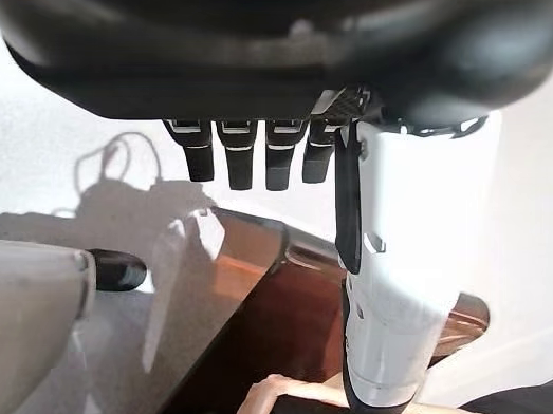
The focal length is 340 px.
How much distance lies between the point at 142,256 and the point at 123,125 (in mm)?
226

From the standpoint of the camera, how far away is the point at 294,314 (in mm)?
315

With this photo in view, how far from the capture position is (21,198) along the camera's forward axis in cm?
49.8

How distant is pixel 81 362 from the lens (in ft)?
1.689

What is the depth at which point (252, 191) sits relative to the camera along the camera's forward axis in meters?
0.660

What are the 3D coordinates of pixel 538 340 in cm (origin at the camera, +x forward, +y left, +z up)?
(97.1, -73.3, -37.6)

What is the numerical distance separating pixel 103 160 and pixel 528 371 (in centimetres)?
117.5

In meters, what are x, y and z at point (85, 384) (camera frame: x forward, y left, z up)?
(0.515, 0.302, -0.281)

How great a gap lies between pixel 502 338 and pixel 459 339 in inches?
27.56

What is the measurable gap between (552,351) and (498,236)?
1.277 feet

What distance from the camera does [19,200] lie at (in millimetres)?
496

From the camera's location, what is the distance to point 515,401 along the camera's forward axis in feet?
1.443

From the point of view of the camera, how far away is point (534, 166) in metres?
1.043

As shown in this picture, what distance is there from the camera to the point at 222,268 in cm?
61.9

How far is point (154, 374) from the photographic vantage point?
0.558 meters

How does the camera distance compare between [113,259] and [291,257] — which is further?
[113,259]

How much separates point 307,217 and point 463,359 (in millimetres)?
549

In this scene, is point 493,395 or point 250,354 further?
point 493,395

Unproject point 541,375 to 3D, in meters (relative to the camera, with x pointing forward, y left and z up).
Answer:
(0.965, -0.739, -0.472)

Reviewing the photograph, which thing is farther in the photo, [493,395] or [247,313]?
[493,395]

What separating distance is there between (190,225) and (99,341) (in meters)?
0.236
